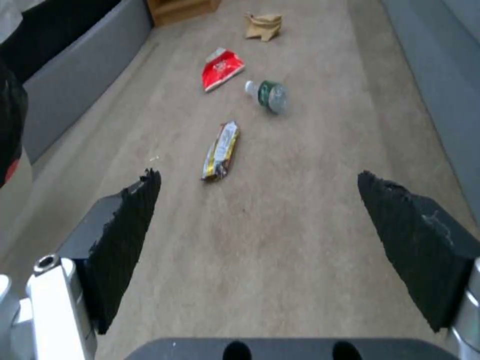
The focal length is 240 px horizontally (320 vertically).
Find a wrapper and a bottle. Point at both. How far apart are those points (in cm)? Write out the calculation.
Wrapper: pixel (221, 151), depth ~ 63.5 cm
Bottle: pixel (268, 94), depth ~ 67.2 cm
Difference across the image ~ 17.5 cm
Depth difference = 67.2 - 63.5 = 3.7 cm
Distance = sqrt(difference across the image**2 + depth difference**2) = sqrt(17.5**2 + 3.7**2) = 17.9 cm
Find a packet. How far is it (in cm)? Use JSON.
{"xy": [221, 68], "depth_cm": 89.7}
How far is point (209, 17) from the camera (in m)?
1.366
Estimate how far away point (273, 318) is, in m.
0.403
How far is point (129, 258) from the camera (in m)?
0.095
